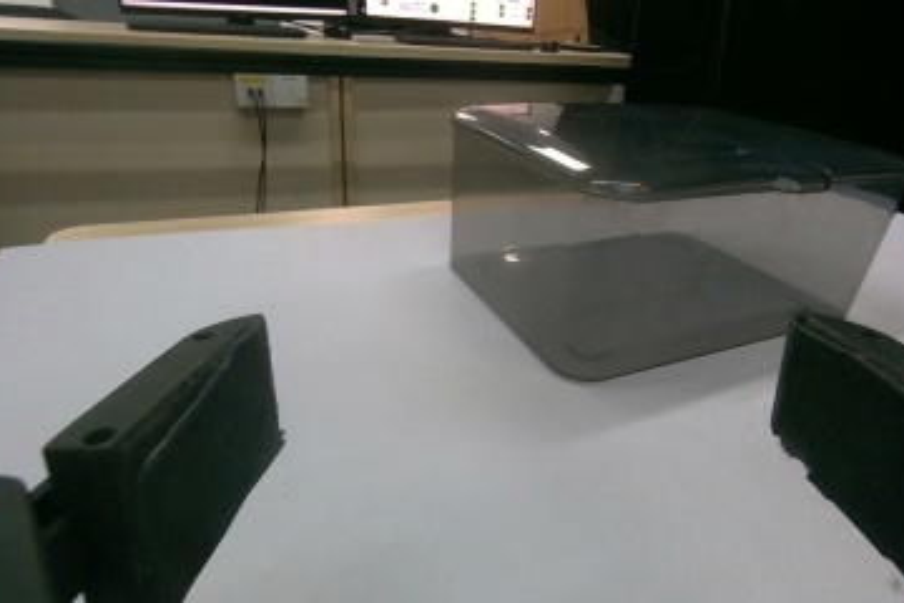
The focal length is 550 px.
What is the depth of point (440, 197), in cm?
170.6
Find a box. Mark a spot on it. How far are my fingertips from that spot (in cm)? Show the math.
Where the fingertips would meet: pixel (516, 338), depth ≈ 11.4 cm
Box: pixel (669, 239), depth ≈ 24.5 cm
Ahead = object depth - fingertip depth = 24.5 - 11.4 = 13.1 cm
Right of the fingertips ≈ 8.0 cm
Down from the fingertips ≈ -3.5 cm
Straight-line distance = √(ahead² + right² + down²) = √(13.1² + 8.0² + (-3.5)²) = 15.7 cm
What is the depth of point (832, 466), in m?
0.08
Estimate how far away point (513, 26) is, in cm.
182.2
